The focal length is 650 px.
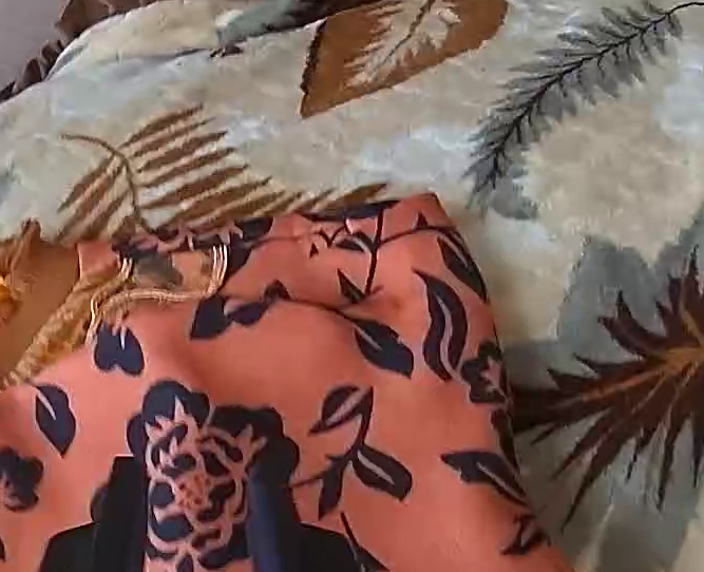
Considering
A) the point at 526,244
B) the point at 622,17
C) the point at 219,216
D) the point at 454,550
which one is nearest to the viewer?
the point at 454,550

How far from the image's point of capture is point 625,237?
26.1 centimetres

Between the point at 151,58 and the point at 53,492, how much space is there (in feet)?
0.966

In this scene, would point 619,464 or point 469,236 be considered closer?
point 619,464

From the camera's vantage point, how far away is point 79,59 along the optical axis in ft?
1.332

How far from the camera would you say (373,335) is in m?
0.229

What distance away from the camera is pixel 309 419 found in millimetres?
210

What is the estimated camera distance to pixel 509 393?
0.213 meters

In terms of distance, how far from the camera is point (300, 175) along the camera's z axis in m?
0.310

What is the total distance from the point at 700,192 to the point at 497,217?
0.099 metres

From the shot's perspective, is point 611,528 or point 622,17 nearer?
point 611,528

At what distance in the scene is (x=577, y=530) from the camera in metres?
0.196

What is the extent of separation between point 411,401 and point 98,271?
14.6 centimetres

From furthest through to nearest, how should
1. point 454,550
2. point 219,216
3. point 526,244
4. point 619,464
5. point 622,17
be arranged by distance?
1. point 622,17
2. point 219,216
3. point 526,244
4. point 619,464
5. point 454,550

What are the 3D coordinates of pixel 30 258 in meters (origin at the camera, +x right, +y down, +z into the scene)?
(-0.147, -0.014, 0.272)

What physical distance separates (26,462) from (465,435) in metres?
0.155

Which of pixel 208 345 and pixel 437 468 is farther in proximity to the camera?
pixel 208 345

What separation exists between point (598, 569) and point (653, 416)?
5.8 centimetres

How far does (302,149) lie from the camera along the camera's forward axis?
0.324 metres

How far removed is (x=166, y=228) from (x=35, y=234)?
0.067 metres

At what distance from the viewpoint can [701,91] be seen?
31.1cm

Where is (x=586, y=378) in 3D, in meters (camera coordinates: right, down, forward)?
(0.088, 0.032, 0.228)

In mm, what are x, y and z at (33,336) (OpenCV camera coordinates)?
(-133, 21, 249)
